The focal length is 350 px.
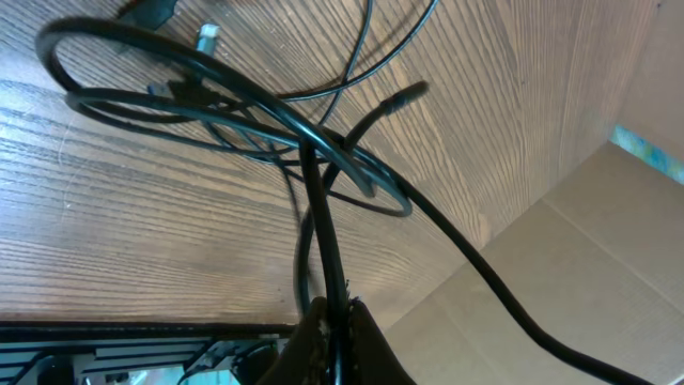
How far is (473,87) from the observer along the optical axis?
39.3 cm

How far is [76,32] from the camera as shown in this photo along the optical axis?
0.559ft

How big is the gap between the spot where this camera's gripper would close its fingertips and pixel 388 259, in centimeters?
52.8

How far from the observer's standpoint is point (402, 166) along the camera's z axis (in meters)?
0.426

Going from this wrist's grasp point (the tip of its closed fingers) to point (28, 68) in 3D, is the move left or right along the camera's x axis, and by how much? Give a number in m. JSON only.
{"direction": "left", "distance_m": 0.158}

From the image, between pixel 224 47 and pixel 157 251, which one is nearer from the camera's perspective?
pixel 224 47

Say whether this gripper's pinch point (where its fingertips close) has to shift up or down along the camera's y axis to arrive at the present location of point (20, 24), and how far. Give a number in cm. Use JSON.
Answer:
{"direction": "up", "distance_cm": 11.3}

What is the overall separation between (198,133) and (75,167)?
0.255ft

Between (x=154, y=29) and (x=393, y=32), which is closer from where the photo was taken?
(x=154, y=29)

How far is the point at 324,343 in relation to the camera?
0.237ft

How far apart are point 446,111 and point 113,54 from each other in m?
0.321

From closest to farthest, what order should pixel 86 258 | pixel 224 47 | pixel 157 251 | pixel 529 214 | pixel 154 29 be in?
1. pixel 154 29
2. pixel 224 47
3. pixel 86 258
4. pixel 157 251
5. pixel 529 214

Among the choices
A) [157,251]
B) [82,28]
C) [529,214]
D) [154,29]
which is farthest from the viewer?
[529,214]

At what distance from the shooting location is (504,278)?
0.873m

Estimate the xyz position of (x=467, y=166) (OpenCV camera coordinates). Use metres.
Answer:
(0.188, -0.041, 0.525)

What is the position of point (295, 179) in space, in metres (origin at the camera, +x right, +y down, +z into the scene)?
(-0.046, -0.014, 0.338)

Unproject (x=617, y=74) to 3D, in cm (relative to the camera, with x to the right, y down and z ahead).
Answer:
(47.5, -20.6, 59.6)

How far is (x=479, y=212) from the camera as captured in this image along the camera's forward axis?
2.290ft

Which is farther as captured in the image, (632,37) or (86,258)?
(632,37)

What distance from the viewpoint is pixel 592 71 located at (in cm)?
53.3

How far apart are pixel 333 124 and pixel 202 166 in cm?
11.8

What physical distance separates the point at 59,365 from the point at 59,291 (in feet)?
0.276

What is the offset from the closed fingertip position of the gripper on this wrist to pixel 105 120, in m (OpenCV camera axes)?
(-0.144, -0.078, 0.114)

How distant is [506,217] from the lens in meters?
0.830

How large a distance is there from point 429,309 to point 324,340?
0.941m

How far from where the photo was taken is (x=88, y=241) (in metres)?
0.261

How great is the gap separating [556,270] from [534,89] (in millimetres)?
544
